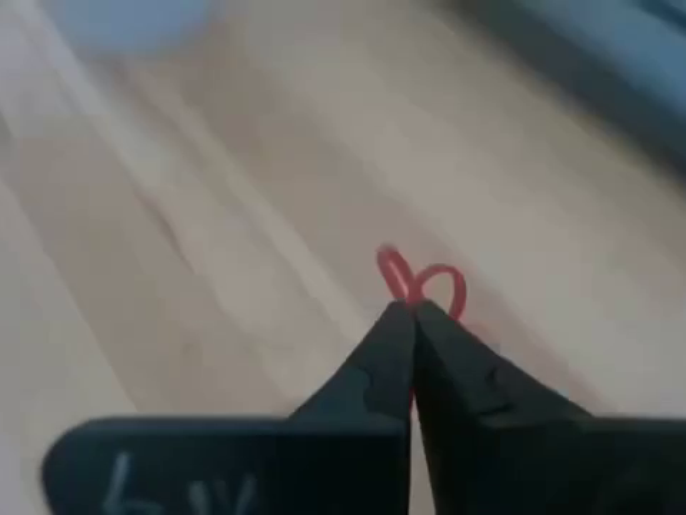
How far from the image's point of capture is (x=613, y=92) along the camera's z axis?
211mm

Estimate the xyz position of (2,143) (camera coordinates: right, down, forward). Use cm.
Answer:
(-16.3, -5.5, 22.8)

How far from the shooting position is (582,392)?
0.162m

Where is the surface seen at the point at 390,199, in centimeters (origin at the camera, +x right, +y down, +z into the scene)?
(2.1, -2.5, 19.9)

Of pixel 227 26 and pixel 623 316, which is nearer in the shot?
pixel 623 316

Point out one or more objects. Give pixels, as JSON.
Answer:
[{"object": "small red rubber band", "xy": [418, 285]}]

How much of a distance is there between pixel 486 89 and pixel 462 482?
0.195 meters

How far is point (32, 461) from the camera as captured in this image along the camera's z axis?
17.0cm

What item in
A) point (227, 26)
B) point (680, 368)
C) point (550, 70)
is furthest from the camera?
point (227, 26)

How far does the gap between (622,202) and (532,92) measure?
6.6 cm

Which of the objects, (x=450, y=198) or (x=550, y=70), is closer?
(x=450, y=198)

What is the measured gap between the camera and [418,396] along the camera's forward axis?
9.1cm

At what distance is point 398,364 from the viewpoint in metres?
0.075

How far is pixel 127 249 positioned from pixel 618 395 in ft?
0.655

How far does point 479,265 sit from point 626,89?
113 mm

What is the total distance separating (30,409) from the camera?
177mm

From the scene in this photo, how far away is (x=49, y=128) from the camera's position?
230mm

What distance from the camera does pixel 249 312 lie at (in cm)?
18.5
